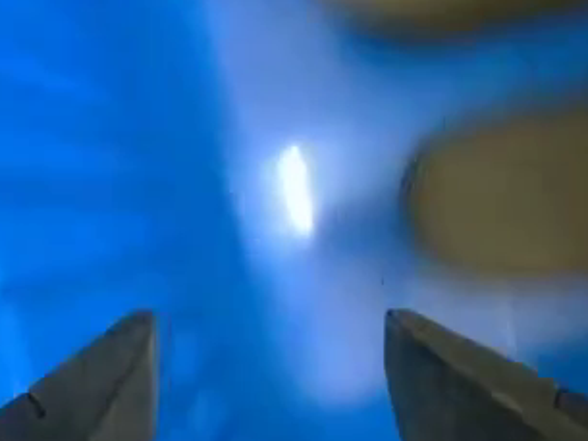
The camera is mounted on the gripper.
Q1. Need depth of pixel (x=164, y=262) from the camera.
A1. 314mm.

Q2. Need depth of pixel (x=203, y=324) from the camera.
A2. 336mm.

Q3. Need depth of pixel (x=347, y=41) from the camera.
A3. 317mm.

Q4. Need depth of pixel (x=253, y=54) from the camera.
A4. 332mm.

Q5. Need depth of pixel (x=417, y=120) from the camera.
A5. 314mm.

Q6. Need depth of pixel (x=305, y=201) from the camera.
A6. 337mm.

